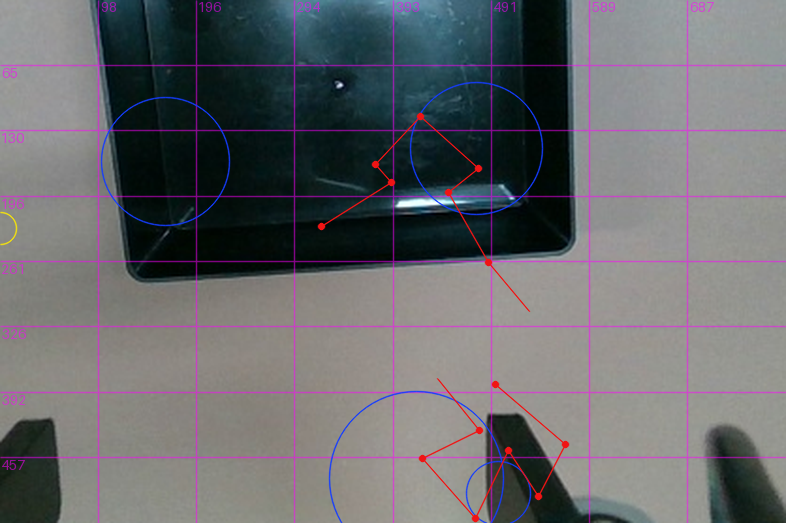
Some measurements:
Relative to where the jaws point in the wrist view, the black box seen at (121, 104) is 0.059 meters up.
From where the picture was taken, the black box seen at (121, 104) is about 0.529 meters away.
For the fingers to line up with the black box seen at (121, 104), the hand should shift 0.131 meters left.
